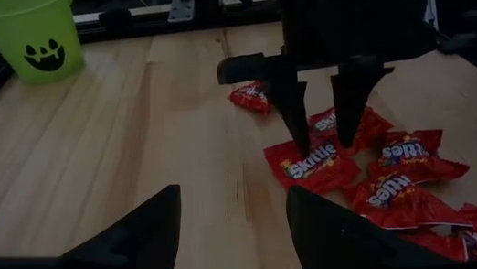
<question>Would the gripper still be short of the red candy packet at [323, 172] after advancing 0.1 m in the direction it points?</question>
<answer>Yes.</answer>
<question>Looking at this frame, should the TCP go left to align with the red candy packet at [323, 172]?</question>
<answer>No.</answer>
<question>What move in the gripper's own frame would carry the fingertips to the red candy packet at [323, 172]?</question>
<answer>0.094 m to the right, 0.059 m down, 0.156 m forward.</answer>
